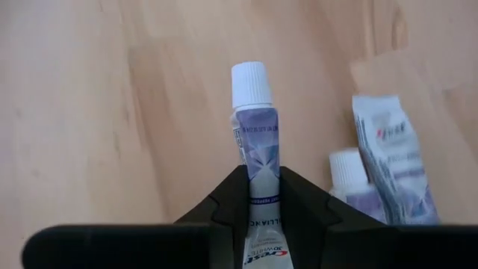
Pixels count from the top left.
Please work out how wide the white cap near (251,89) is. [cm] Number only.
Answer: 1.5
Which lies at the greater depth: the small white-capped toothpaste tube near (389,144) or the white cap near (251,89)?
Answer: small white-capped toothpaste tube
